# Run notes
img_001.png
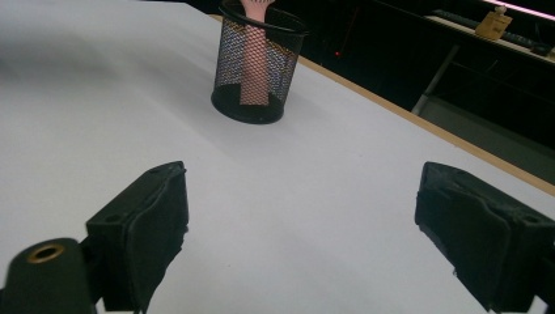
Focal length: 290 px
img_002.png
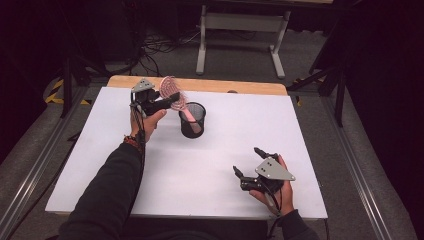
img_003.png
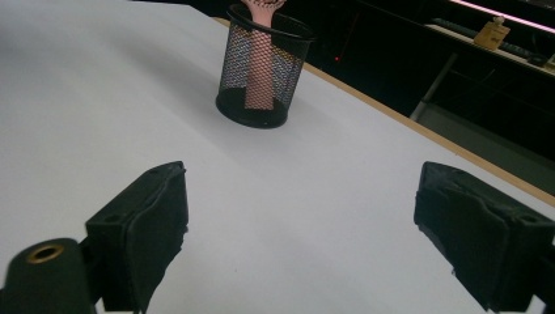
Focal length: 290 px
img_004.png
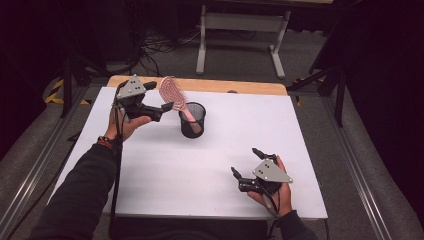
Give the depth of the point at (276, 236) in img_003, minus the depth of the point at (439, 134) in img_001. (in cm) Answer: -25.9
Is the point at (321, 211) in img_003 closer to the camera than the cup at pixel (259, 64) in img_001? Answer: Yes.
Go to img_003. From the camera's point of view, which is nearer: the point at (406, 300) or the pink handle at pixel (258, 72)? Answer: point at (406, 300)
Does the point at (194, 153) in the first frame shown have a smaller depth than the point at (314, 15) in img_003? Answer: Yes.
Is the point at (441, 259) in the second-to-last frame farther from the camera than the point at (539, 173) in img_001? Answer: No.
